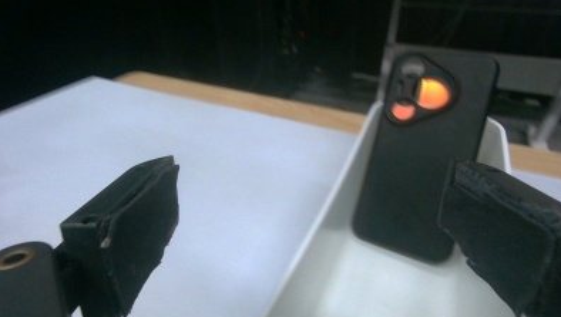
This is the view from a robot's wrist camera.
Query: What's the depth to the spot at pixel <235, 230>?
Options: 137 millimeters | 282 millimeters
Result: 282 millimeters
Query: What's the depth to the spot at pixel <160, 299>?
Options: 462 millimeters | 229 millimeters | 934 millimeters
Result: 229 millimeters
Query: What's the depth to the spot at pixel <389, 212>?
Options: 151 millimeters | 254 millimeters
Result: 254 millimeters
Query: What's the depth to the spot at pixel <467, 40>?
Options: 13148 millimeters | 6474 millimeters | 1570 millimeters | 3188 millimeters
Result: 1570 millimeters
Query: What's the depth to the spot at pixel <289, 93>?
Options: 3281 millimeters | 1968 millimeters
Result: 1968 millimeters
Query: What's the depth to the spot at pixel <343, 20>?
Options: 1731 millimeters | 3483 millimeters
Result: 1731 millimeters
